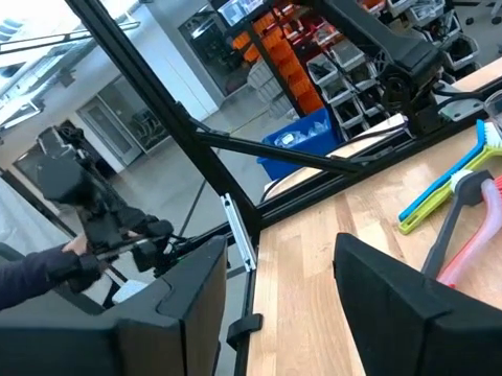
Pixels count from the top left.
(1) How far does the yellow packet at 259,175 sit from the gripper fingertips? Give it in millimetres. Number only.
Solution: not in view
(2) Find any brushes. Give the pixel, then the depth in millimetres.
Solution: 470,198, 410 mm
